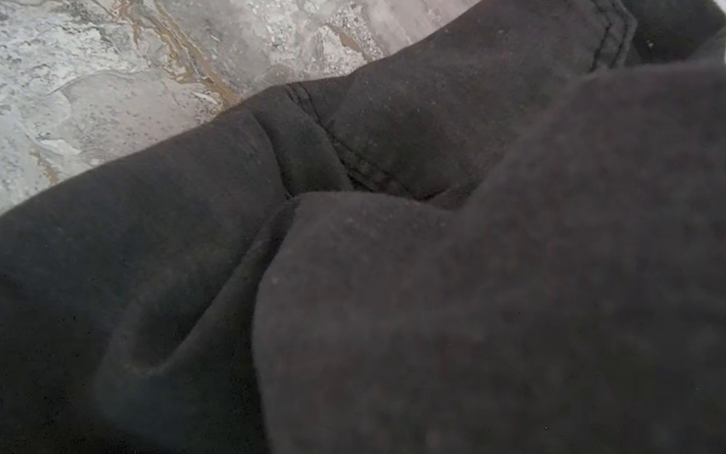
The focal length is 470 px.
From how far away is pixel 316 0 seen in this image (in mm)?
217

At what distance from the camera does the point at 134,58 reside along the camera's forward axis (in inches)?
7.83

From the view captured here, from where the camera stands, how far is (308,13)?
0.706ft

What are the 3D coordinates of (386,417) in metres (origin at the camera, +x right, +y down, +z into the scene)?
(0.003, 0.021, 0.061)

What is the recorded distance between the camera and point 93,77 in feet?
0.641

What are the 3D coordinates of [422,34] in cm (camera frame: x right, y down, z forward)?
(3.0, -9.0, 22.6)

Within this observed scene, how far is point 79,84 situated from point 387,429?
19.6cm

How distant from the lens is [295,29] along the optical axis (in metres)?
0.213

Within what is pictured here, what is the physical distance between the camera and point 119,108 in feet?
0.644

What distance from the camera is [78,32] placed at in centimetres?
19.5

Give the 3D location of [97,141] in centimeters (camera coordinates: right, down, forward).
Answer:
(-10.7, -3.4, 19.4)

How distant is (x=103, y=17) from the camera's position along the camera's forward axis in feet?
0.648

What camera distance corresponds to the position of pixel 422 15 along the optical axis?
0.744ft
